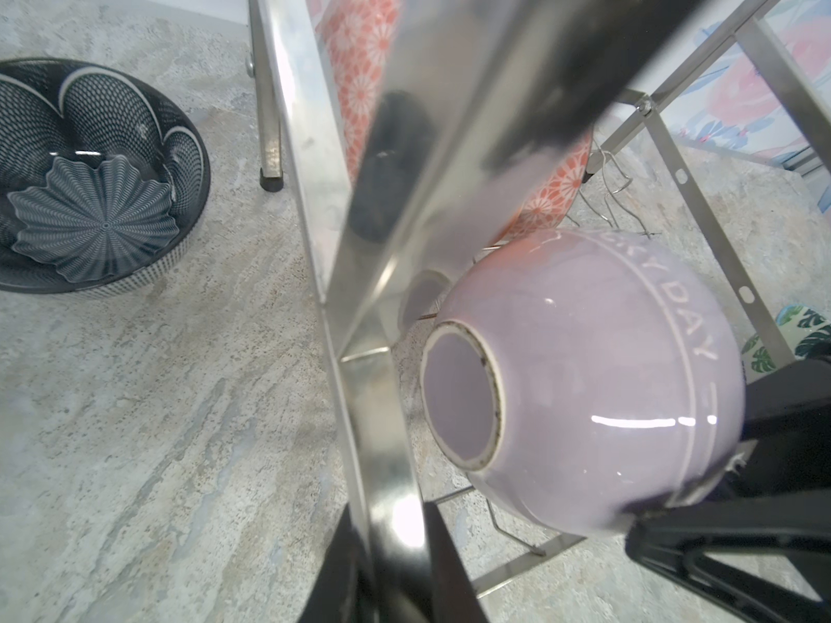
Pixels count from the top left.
[request] Would a 0.03 metres advance of the TCP along its approach vector fall short of the lavender bowl at (x=598, y=378)? Yes or no?
[reply] no
[request] Would a 0.062 metres advance of the TCP along its approach vector fall short of the dark blue bowl at (x=42, y=178)? Yes or no?
[reply] yes
[request] In image terms, is the lavender bowl at (x=598, y=378) left of the end effector? Yes or no?
[reply] no
[request] In the wrist camera image, does the gripper need to move up or down to point straight at the lavender bowl at (x=598, y=378)?
[reply] It has to go up to point at the lavender bowl at (x=598, y=378).
[request] Estimate the left/right move needed to align the gripper with the dark blue bowl at (x=42, y=178). Answer in m.
[reply] Looks like 0.18 metres left.
